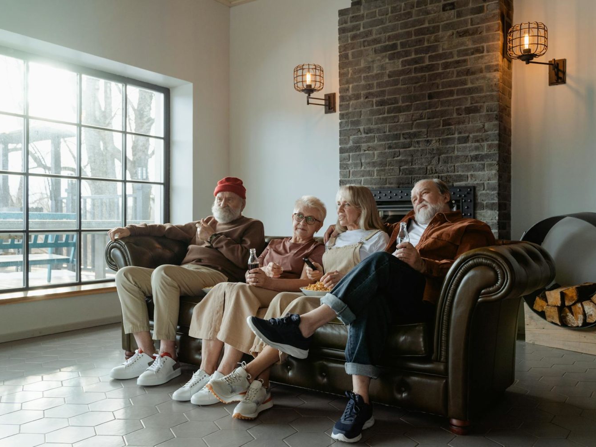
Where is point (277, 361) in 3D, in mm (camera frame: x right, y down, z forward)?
(-97, 670, 2537)

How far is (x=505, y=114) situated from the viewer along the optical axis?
4.13 meters

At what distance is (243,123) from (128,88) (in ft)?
4.14

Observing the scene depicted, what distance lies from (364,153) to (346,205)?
1922 millimetres

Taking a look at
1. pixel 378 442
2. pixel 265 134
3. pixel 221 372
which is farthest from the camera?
pixel 265 134

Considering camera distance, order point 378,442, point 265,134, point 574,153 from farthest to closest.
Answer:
1. point 265,134
2. point 574,153
3. point 378,442

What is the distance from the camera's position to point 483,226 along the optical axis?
2.51m

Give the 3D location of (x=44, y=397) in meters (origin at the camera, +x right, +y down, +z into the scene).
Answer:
(-1.25, 0.86, 2.59)

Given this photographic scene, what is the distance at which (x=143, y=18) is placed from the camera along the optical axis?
492 cm

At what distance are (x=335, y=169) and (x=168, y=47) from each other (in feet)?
6.67

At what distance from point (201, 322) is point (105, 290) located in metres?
2.14

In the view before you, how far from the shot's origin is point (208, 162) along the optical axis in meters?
5.65

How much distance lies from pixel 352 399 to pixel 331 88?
11.9 feet

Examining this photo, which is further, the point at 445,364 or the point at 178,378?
the point at 178,378

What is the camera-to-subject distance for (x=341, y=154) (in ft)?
15.9

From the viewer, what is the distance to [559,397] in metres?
2.60

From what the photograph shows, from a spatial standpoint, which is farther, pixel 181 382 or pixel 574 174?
pixel 574 174

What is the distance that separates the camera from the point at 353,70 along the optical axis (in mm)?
4778

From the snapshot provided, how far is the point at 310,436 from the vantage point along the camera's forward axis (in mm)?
2130

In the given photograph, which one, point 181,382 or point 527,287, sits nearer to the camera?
point 527,287

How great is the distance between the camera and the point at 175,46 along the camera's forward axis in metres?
5.24

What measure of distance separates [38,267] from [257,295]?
264 cm

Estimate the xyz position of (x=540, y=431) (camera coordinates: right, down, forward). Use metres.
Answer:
(1.01, 0.87, 2.16)
